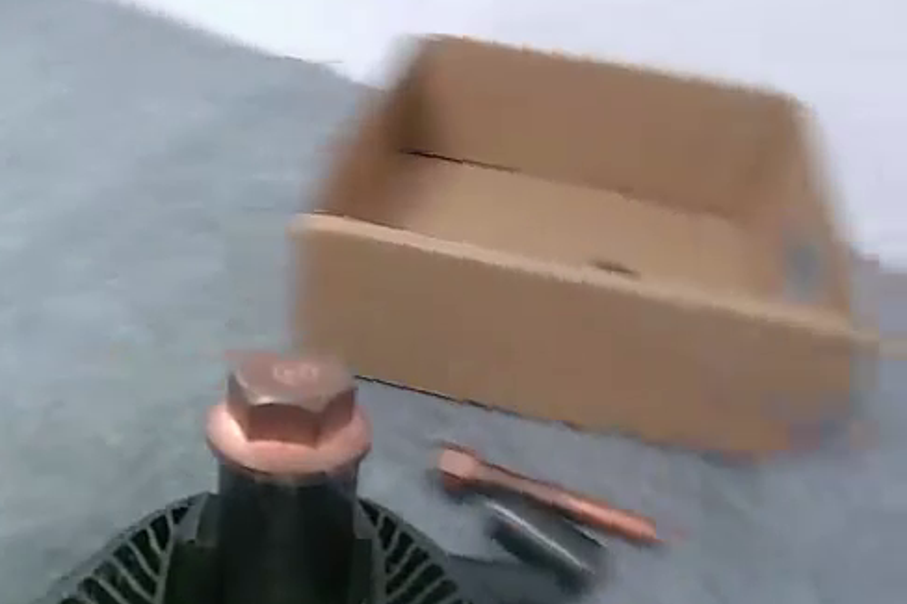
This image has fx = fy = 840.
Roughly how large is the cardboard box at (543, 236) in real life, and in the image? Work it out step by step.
True size ~ 20.0 cm
Opposite edges: (323, 197), (848, 291)
Size in pixels = sqrt((848 - 323)**2 + (291 - 197)**2) = 533 px
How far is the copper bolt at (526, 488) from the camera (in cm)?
27.6
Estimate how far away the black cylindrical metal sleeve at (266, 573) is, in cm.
12.0
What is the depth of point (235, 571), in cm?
11.7
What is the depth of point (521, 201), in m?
0.430
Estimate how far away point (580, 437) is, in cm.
31.6
